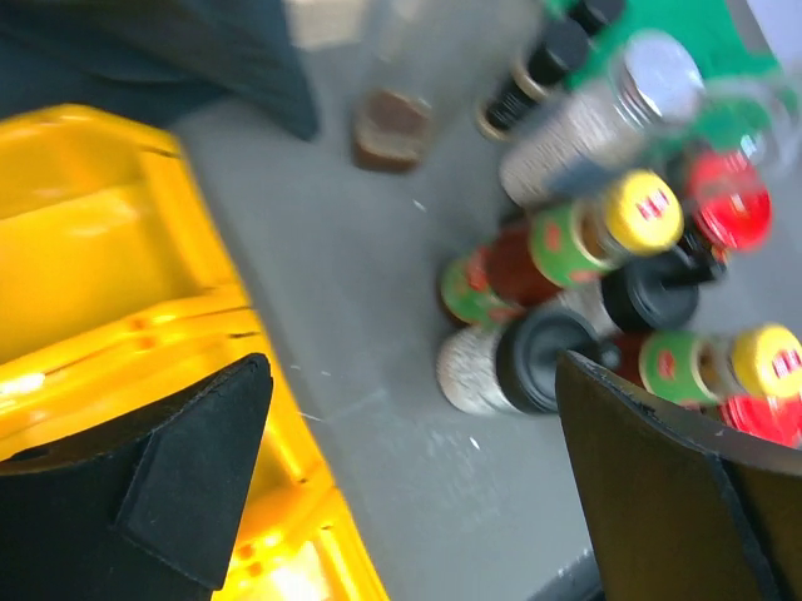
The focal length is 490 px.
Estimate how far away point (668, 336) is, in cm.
26.7
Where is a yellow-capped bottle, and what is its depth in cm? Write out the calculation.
Location: (578, 241)
Opposite edges: (542, 211), (575, 286)
Span in pixels = √((575 − 542)² + (286 − 211)²) = 82 px
Actual span ≈ 4.2 cm
Depth = focal length × actual span / span in pixels = 490 × 4.2 / 82 = 25.1 cm
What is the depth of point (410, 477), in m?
0.342
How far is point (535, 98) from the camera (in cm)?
35.9
